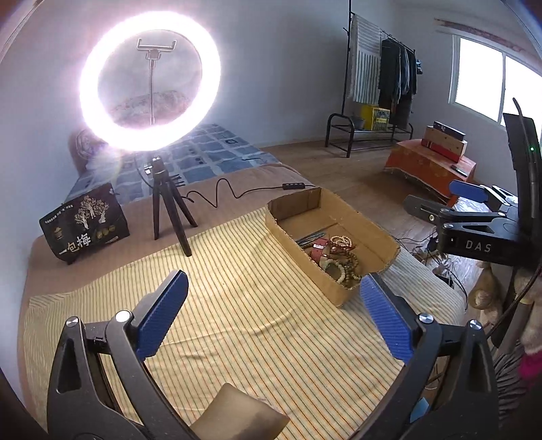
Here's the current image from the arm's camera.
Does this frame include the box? yes
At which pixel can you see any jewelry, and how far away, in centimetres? (335, 257), 40.0cm
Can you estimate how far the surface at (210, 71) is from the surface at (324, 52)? Estimated: 205.0cm.
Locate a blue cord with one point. There isn't a blue cord in this view.
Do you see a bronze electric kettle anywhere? no
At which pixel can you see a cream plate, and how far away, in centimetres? I can't spot any cream plate.
